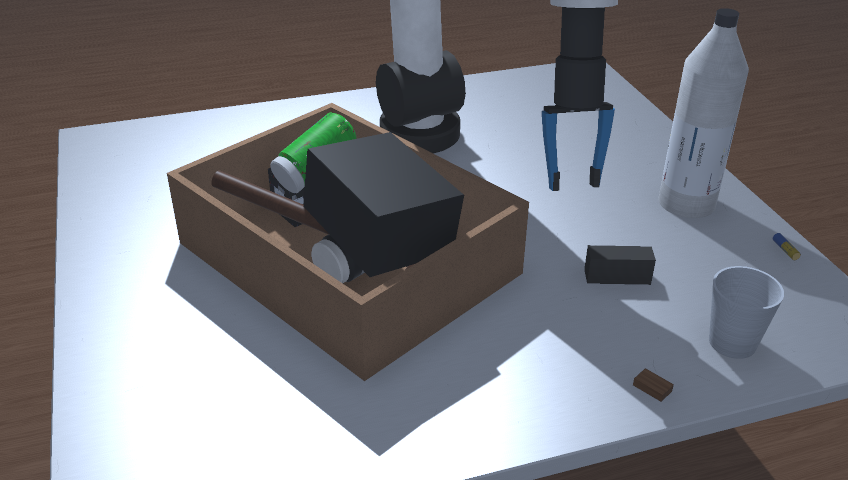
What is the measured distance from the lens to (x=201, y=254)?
126.8 centimetres

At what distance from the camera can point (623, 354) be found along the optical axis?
1122 millimetres

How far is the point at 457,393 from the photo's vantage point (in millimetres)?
1065

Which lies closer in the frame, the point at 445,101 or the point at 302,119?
the point at 302,119

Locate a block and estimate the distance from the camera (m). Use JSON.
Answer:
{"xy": [619, 264], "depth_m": 1.217}

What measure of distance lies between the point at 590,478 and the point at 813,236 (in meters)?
1.217

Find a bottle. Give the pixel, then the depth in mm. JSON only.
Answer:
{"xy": [704, 120], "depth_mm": 1274}

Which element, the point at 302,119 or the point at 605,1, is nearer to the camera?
the point at 605,1

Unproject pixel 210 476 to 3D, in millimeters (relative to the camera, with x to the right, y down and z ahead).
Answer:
(-230, 255, 963)

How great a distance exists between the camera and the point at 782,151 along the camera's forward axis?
309.2 centimetres

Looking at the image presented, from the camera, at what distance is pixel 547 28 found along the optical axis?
3952 millimetres

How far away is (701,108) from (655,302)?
28.9cm

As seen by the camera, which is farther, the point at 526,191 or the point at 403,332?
the point at 526,191

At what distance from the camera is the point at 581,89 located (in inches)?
43.64

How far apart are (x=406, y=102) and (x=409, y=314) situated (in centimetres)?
48.2

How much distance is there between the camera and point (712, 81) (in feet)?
4.062

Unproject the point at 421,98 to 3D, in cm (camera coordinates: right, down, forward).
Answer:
(-0.4, -23.2, 146.6)

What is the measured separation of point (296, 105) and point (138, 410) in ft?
2.529

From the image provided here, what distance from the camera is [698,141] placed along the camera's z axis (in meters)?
1.294
